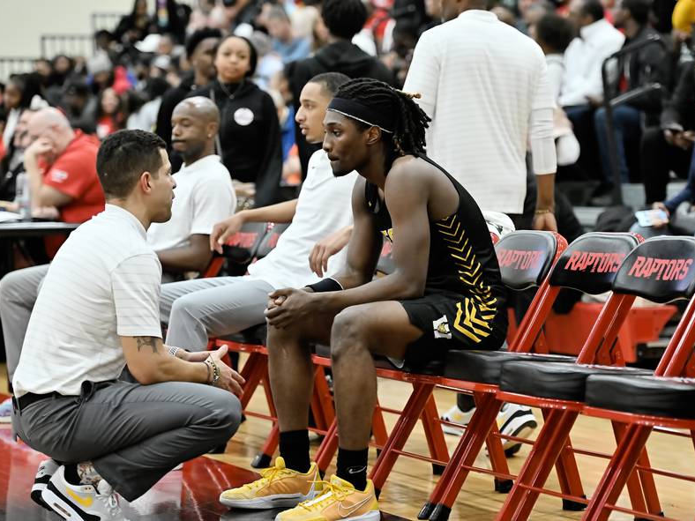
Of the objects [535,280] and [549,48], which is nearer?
[535,280]

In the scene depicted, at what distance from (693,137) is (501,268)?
15.9 ft

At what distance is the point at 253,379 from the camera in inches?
364

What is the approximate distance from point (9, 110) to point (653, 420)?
18.5 meters

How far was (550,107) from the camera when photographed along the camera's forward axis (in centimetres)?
877

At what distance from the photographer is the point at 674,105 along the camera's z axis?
12921mm

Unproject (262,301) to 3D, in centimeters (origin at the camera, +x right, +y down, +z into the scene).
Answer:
(-33, 16, 859)

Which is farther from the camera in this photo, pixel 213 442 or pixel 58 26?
pixel 58 26

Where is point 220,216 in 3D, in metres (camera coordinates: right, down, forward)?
(-0.56, -0.19, 9.80)

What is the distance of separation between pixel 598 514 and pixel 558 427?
1.85ft

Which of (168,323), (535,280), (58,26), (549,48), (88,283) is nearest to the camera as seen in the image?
(88,283)

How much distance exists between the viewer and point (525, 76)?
8617mm

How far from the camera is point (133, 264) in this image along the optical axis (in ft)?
20.9

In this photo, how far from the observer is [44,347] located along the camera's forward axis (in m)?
6.48

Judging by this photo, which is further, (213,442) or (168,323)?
(168,323)

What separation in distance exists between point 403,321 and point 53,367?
103 centimetres

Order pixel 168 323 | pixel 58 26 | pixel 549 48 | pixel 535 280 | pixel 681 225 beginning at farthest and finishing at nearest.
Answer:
pixel 58 26
pixel 549 48
pixel 681 225
pixel 168 323
pixel 535 280

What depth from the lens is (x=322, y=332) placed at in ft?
23.4

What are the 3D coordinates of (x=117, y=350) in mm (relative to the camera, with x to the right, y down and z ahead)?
(-676, 265, 6574)

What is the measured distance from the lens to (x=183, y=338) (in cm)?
846

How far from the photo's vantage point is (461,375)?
261 inches

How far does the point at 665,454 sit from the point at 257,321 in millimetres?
1868

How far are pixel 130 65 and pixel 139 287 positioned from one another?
23.5 m
